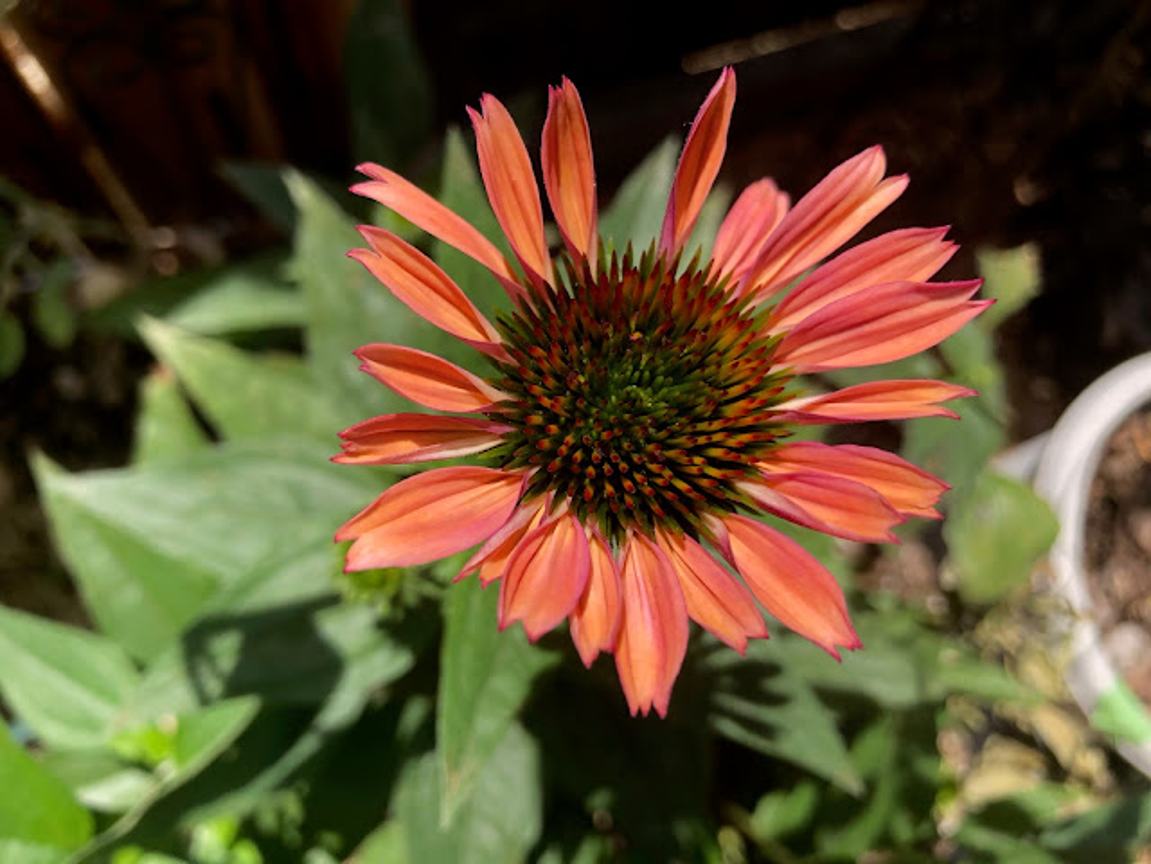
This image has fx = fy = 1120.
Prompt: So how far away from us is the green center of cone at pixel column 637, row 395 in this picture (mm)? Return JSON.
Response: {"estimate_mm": 161}

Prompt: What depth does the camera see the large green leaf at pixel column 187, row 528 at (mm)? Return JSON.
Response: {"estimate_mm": 190}

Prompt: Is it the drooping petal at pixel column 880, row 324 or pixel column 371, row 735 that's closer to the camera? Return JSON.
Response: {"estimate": "drooping petal at pixel column 880, row 324"}

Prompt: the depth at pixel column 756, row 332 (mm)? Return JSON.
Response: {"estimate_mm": 159}

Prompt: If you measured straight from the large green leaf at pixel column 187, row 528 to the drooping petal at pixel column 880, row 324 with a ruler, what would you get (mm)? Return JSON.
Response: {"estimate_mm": 120}

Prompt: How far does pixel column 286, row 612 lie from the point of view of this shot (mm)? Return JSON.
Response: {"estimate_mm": 175}

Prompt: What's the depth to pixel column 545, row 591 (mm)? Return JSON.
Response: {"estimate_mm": 127}

